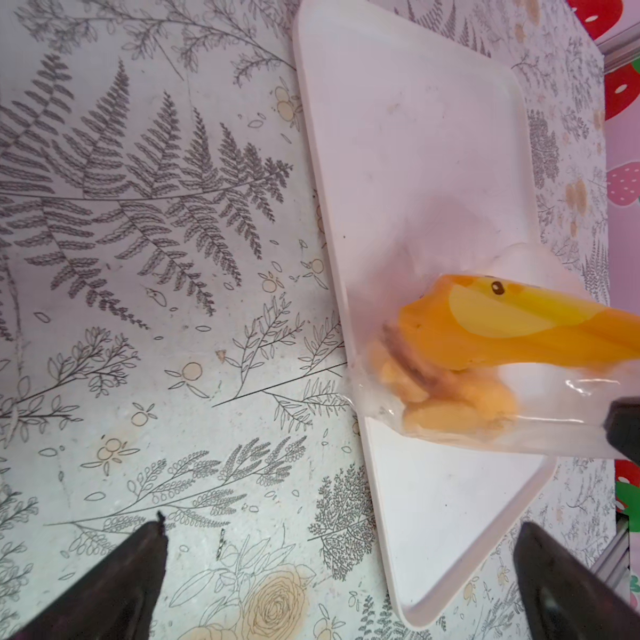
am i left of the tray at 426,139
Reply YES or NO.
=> YES
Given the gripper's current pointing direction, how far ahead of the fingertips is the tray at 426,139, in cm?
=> roughly 23.9 cm
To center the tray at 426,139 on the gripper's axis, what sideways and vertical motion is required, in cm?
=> right by 6.2 cm, up by 8.8 cm
